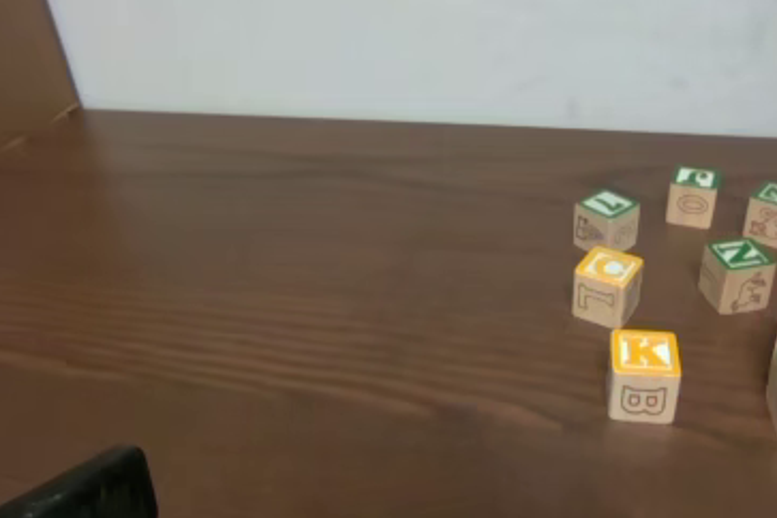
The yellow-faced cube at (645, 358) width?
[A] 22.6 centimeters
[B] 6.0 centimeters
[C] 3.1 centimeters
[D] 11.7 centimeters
C
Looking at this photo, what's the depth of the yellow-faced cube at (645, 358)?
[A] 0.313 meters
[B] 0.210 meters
A
